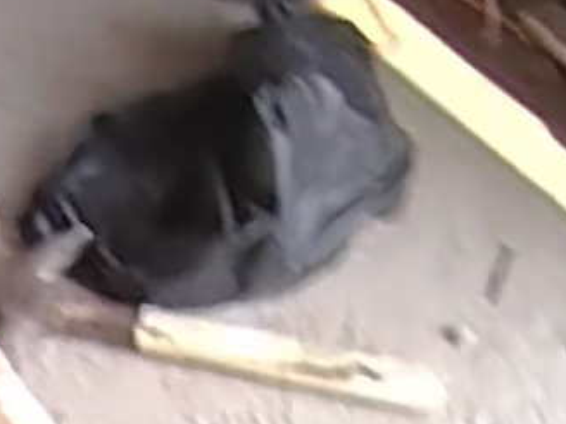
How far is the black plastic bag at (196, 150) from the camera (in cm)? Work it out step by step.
Endpoints: (24, 251), (367, 43)
Actual size ≈ 26.0 cm
Size in pixels = √((367 − 24)² + (251 − 43)²) = 401 px
Focal length ≈ 1290 px
Distance = focal length × actual size / size in pixels = 1290 × 26.0 / 401 = 83.6 cm
